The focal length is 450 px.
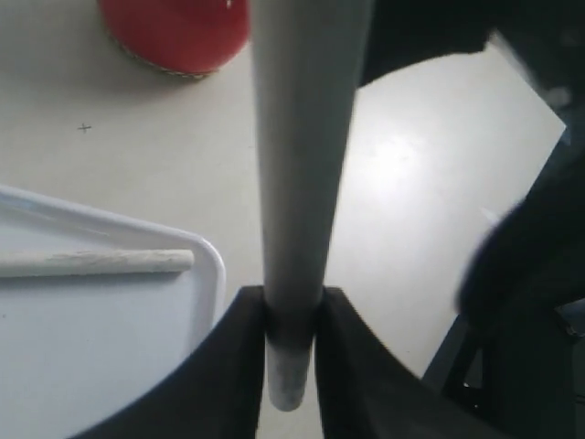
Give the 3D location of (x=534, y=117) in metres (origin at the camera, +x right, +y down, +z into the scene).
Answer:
(0.391, -0.131, 0.730)

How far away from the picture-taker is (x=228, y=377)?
0.245ft

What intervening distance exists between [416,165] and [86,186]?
0.345 metres

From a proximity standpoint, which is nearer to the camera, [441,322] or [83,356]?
[83,356]

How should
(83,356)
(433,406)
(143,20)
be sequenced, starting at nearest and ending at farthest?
(433,406), (83,356), (143,20)

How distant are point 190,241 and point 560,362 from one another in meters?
0.386

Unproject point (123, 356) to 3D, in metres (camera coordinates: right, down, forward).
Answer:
(-0.098, 0.092, 0.267)

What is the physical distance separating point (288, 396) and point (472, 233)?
41.3 cm

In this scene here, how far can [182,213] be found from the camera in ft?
1.096

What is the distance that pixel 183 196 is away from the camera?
342mm

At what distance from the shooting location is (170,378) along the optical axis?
75 mm

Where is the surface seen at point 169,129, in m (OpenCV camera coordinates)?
(-0.099, -0.057, 0.367)

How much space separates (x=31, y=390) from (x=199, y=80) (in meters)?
0.276

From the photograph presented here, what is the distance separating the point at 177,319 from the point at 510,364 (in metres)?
0.326

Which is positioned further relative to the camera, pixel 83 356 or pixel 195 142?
pixel 195 142

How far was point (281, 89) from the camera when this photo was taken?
62 mm

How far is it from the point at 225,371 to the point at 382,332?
315mm

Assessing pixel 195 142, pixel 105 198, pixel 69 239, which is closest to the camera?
pixel 69 239

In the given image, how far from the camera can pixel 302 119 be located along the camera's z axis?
6.4 centimetres

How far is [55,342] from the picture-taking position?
25.4cm

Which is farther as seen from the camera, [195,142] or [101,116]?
[195,142]

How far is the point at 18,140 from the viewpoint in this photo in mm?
302

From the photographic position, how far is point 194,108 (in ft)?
1.284
